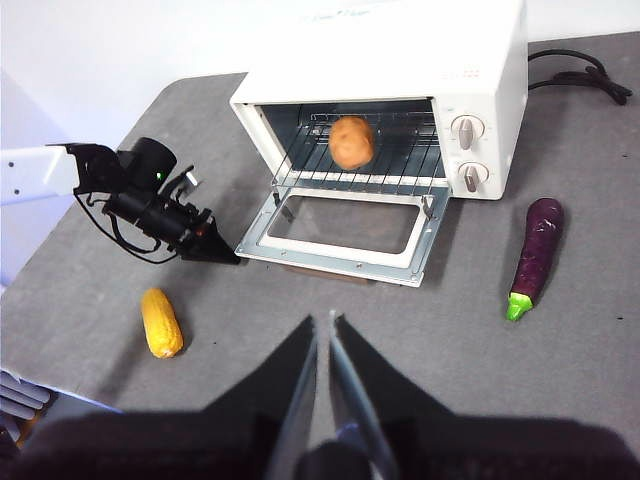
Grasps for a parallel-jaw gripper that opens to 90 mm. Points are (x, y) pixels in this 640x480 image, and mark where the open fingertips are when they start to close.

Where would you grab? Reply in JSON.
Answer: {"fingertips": [[512, 258], [562, 265]]}

